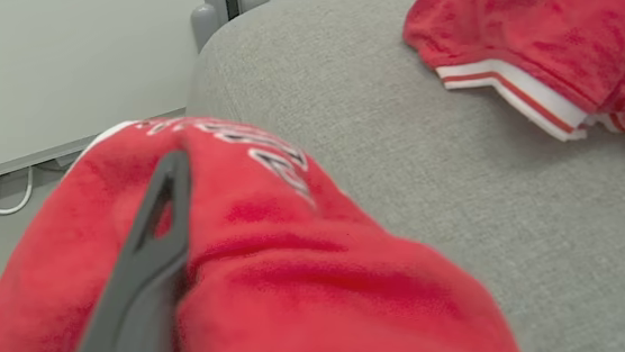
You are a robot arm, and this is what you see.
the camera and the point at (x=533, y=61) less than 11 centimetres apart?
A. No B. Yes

A

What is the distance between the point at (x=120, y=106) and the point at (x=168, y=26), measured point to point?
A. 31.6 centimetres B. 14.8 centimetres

B

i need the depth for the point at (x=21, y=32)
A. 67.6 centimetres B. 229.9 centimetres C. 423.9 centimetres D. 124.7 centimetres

A

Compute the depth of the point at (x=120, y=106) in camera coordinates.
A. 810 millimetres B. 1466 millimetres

A

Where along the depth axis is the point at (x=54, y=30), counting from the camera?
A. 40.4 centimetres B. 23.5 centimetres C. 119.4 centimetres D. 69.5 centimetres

D

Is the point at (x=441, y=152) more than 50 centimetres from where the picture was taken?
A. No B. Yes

A

